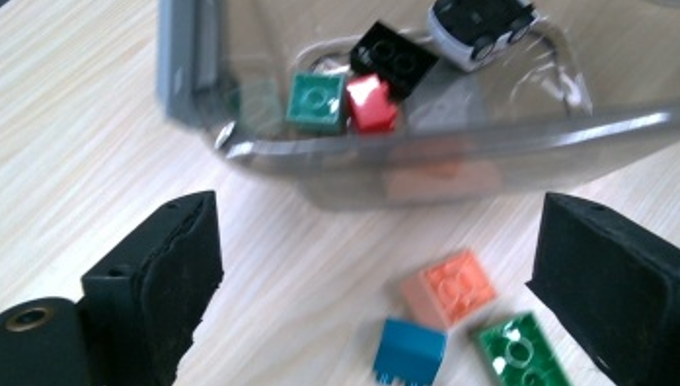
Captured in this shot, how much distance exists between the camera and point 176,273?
77 mm

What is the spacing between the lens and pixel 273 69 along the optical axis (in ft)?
0.854

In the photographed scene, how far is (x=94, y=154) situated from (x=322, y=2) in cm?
19.4

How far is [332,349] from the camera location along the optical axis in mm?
242

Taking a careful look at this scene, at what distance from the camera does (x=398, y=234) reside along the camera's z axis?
0.851 feet

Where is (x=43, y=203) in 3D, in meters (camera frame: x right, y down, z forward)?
(-0.196, 0.007, 0.278)

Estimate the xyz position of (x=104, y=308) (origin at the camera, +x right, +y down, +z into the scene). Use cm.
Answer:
(-3.7, 1.8, 6.6)

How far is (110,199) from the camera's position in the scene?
277 millimetres

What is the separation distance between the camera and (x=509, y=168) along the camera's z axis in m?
0.193

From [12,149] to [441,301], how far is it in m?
0.302

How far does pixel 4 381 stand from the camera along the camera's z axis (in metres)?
0.052

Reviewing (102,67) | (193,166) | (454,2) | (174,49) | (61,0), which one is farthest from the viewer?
(61,0)

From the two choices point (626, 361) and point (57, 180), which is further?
point (57, 180)

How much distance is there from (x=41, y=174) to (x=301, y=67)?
0.625 feet

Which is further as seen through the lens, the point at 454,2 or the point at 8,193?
the point at 8,193

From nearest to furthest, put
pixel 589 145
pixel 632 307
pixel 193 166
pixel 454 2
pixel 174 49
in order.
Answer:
pixel 632 307 < pixel 589 145 < pixel 174 49 < pixel 454 2 < pixel 193 166

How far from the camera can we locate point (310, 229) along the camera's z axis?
26.3 cm

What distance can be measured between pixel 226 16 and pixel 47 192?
19.8 cm

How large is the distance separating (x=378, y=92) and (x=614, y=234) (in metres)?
0.190

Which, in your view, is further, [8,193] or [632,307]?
[8,193]

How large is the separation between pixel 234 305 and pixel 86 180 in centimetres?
13.4

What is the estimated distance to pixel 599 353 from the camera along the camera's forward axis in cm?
8.0

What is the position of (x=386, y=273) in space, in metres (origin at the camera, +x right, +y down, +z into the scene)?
(0.028, 0.048, 0.253)
